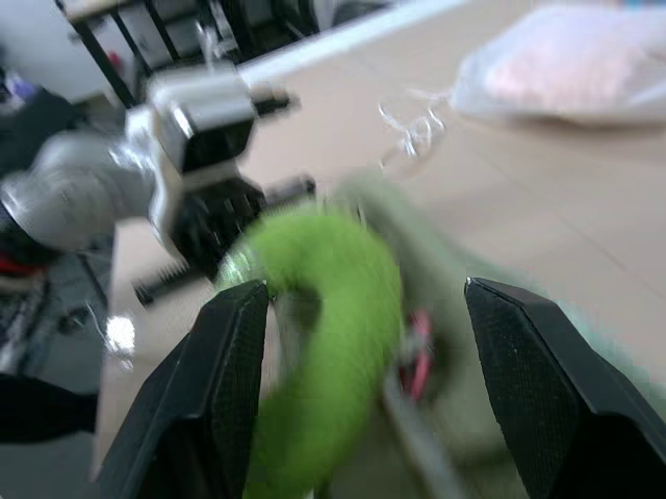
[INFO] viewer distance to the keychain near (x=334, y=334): 3.9 inches
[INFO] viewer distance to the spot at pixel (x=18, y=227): 10.1 inches
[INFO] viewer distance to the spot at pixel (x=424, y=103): 19.9 inches
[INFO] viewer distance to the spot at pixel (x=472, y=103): 17.8 inches
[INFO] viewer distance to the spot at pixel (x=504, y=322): 3.2 inches
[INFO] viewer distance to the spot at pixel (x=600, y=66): 14.3 inches
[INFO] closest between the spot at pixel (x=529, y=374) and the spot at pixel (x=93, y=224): The spot at pixel (x=529, y=374)
